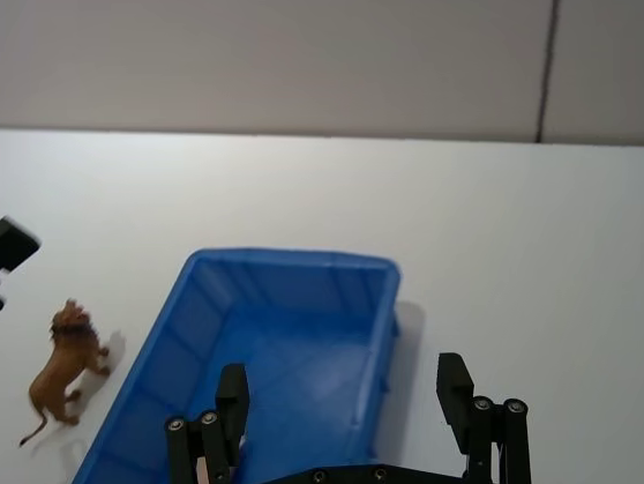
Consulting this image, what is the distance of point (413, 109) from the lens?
0.497 meters

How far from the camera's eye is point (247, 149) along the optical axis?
0.589 meters

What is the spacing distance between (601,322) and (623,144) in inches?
8.08

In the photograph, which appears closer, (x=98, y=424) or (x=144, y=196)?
(x=98, y=424)

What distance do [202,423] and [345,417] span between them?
8.35 inches

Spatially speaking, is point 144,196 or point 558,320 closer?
point 558,320

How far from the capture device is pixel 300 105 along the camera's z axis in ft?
1.810

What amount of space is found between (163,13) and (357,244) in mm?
347

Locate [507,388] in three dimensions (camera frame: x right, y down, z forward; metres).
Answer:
(0.133, 0.105, 0.320)

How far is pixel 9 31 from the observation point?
2.090ft

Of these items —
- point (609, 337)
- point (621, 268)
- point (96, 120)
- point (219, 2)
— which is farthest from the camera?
point (96, 120)

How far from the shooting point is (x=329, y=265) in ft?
1.114

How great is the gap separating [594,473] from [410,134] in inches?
14.68

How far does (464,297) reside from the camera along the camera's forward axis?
0.375 metres

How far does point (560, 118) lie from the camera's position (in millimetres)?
442

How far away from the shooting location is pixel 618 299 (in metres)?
0.339

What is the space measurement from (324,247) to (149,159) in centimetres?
32.3

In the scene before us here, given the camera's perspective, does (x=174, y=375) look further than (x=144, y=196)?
No

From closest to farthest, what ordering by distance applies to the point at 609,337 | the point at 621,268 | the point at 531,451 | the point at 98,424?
the point at 531,451
the point at 609,337
the point at 621,268
the point at 98,424

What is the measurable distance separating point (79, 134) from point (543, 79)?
671mm

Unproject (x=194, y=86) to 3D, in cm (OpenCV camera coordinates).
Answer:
(-16.4, -20.1, 59.2)

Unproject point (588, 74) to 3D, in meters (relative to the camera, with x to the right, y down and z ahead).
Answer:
(0.236, -0.148, 0.401)

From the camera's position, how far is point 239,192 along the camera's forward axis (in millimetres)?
539
